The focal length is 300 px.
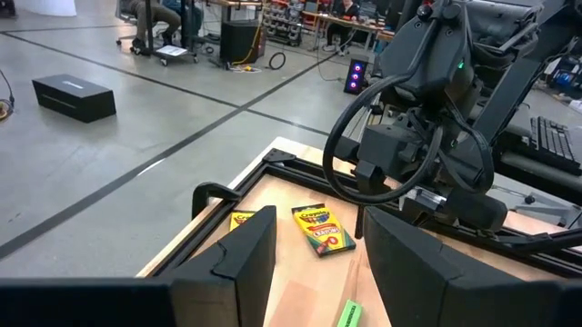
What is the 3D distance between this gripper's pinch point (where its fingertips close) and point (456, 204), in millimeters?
213

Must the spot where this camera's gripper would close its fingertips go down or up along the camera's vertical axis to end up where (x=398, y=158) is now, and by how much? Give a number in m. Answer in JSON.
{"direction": "up", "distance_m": 0.026}

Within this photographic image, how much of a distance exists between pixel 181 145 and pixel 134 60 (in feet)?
7.277

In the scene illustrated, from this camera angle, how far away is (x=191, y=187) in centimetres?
187.6

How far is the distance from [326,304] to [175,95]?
3068 mm

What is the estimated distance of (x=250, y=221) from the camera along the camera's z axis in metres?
0.091

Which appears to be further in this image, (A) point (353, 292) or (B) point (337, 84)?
(B) point (337, 84)

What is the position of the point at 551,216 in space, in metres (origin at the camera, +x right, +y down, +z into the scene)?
(1.884, 0.369, 2.129)

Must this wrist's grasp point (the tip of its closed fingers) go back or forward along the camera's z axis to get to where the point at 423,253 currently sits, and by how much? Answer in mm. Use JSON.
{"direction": "back", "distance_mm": 41}

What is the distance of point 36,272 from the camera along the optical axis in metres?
1.236

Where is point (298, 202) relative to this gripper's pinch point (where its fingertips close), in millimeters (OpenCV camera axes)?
(0, 50, 458)

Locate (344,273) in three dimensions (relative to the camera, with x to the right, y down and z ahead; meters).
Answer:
(0.075, 0.161, 0.439)

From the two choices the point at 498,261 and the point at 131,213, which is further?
the point at 131,213

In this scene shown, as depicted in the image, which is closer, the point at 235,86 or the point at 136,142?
the point at 136,142

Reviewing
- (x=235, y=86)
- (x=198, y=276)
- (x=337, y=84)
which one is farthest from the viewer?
(x=337, y=84)

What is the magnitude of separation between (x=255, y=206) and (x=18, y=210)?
5.409 feet

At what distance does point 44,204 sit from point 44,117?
1.093m

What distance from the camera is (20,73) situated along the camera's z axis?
9.303ft

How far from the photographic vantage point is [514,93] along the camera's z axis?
1.385ft

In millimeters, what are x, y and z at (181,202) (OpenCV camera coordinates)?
(-667, 213, 1747)

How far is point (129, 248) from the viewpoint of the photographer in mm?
1415

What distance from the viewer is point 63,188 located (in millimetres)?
1670

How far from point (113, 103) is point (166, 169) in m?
0.962

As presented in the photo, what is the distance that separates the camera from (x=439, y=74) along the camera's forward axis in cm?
22.8

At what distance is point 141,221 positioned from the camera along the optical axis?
5.159ft

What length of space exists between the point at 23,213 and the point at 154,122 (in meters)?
1.204

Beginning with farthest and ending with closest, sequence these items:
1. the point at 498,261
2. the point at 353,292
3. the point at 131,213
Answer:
1. the point at 131,213
2. the point at 498,261
3. the point at 353,292
